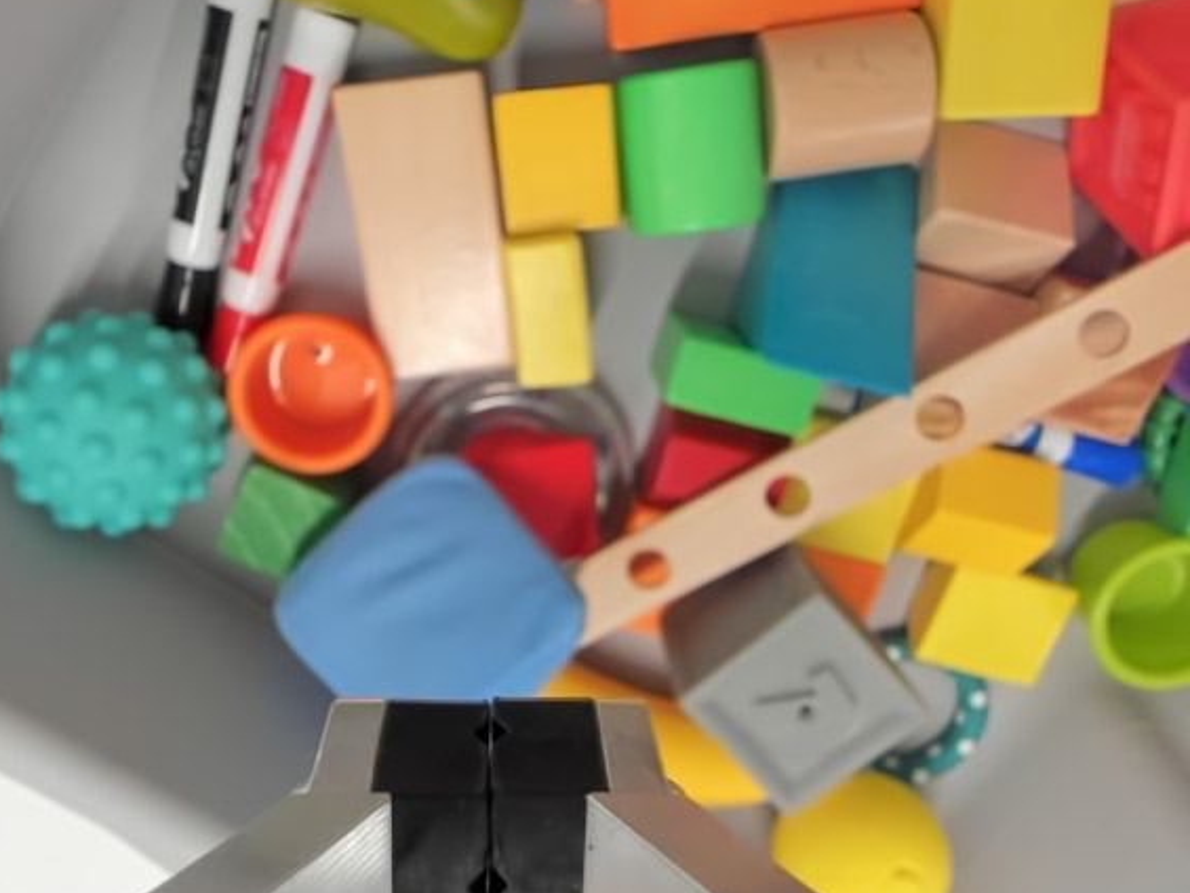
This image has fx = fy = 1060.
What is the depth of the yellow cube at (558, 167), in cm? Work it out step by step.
Real size ~ 4.1 cm
Opposite edges: (551, 88), (564, 231)
Apparent size = sqrt((564 - 551)**2 + (231 - 88)**2) = 144 px
Depth = focal length * real size / apparent size = 1060 * 4.1 / 144 = 30.2 cm
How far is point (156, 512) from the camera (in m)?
0.33
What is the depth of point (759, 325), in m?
0.32
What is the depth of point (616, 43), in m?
0.32
